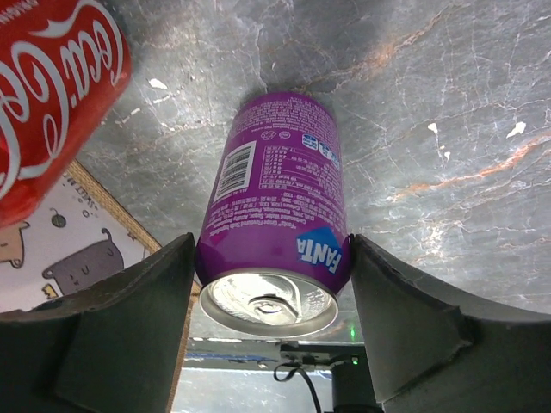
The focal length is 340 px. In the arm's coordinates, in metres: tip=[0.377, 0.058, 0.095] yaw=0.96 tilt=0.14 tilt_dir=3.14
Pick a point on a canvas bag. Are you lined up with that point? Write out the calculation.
Canvas bag: at (77, 232)
Spot straight below the gripper: (271, 245)
Offset right in the image ≈ -0.141 m
Offset up in the image ≈ -0.060 m, after correcting for the viewing angle (in raw pixels, the point is above the landing spot)
Image right, in the arm's axes = (cos(yaw), sin(yaw)) = (cos(0.96), sin(0.96)) = (0.574, 0.819)
Image up, in the arm's axes = (-sin(yaw), cos(yaw)) = (-0.819, 0.574)
Move = offset right × image right + offset up × image up = -0.141 × (0.574, 0.819) + (-0.060) × (-0.819, 0.574) = (-0.032, -0.150) m
New position = tip + move = (0.377, 0.058) + (-0.032, -0.150) = (0.345, -0.092) m
Distance to move = √((-0.032)² + (-0.150)²) = 0.153 m
Lined up (within 0.02 m)? 0.153 ≥ 0.02, so no
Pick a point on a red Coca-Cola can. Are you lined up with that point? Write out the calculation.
Red Coca-Cola can: at (52, 94)
Spot straight below the gripper: (271, 245)
Offset right in the image ≈ -0.079 m
Offset up in the image ≈ 0.063 m
Image right, in the arm's axes = (cos(yaw), sin(yaw)) = (cos(0.96), sin(0.96)) = (0.574, 0.819)
Image up, in the arm's axes = (-sin(yaw), cos(yaw)) = (-0.819, 0.574)
Move = offset right × image right + offset up × image up = -0.079 × (0.574, 0.819) + 0.063 × (-0.819, 0.574) = (-0.097, -0.029) m
New position = tip + move = (0.377, 0.058) + (-0.097, -0.029) = (0.280, 0.029) m
Distance to move = √((-0.097)² + (-0.029)²) = 0.101 m
Lined up (within 0.02 m)? 0.101 ≥ 0.02, so no
